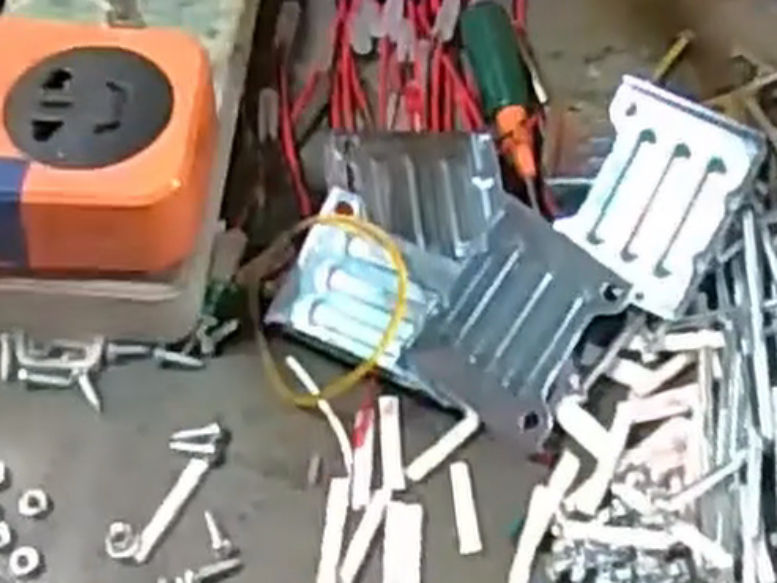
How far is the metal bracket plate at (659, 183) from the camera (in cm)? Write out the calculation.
Endpoints: (725, 115), (631, 302)
Real span ~ 6.2 cm
Span in the image = sqrt((725 - 631)**2 + (302 - 115)**2) = 209 px
Focal length ~ 1220 px
Depth = focal length * real span / span in the image = 1220 * 6.2 / 209 = 36.2 cm
